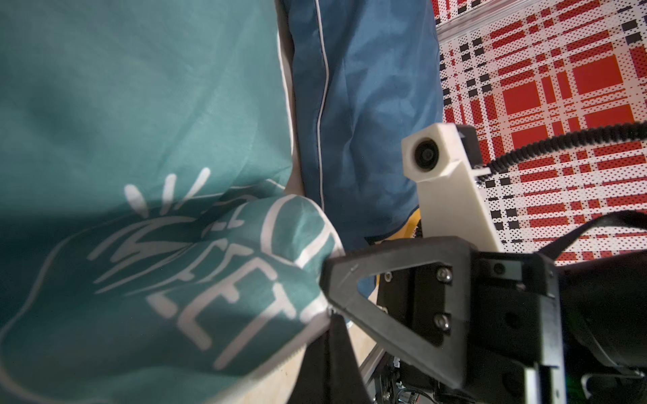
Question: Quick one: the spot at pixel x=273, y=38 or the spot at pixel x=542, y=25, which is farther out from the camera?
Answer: The spot at pixel x=542, y=25, I'd say.

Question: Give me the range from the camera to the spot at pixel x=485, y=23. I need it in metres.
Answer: It's roughly 0.641 meters from the lens.

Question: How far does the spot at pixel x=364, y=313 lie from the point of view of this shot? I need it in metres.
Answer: Somewhere near 0.100 meters.

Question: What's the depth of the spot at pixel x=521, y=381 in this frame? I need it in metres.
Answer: 0.094 meters or so.

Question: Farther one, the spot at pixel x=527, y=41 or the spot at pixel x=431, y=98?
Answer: The spot at pixel x=527, y=41 is further away.

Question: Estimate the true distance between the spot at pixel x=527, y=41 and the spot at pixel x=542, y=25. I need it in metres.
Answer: Close to 0.041 meters.

